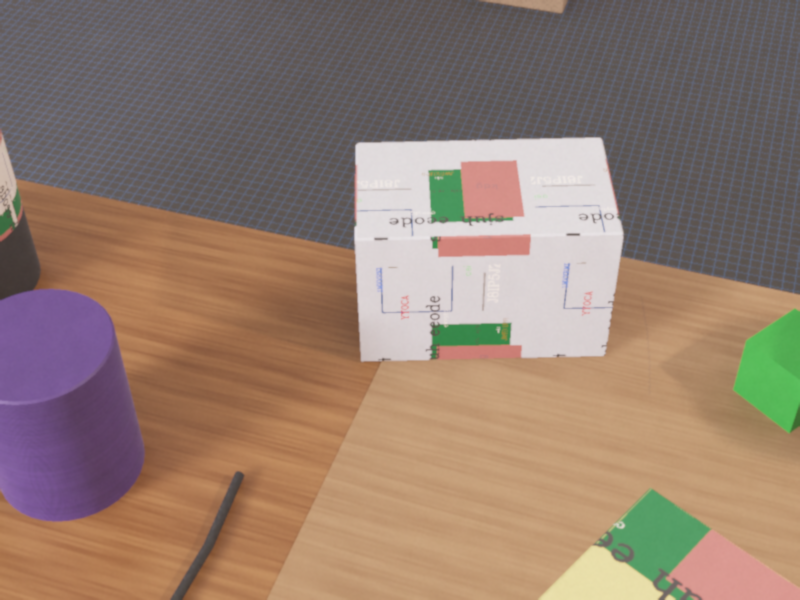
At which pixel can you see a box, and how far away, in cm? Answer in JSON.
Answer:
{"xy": [485, 249], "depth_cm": 51.4}

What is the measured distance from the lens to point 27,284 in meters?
0.593

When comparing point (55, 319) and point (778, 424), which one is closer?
point (55, 319)

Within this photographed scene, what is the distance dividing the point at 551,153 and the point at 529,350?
89 millimetres

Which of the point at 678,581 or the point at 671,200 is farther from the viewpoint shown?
the point at 671,200

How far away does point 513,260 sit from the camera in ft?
1.701

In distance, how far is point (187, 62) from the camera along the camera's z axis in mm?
2212

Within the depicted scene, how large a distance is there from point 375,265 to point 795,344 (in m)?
0.182

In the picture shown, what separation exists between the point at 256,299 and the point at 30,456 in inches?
6.06

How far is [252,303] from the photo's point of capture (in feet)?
1.937

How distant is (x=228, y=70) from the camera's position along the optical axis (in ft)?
7.192

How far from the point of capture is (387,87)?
2148 mm

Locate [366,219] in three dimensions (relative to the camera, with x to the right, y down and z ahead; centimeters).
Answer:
(-1.4, -3.4, 51.7)

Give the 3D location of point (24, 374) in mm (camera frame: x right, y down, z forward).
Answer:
(-140, 28, 459)

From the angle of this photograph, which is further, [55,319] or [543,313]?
[543,313]

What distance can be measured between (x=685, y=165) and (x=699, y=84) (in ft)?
0.770

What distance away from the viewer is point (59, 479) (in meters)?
0.482

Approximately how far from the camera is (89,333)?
18.65 inches
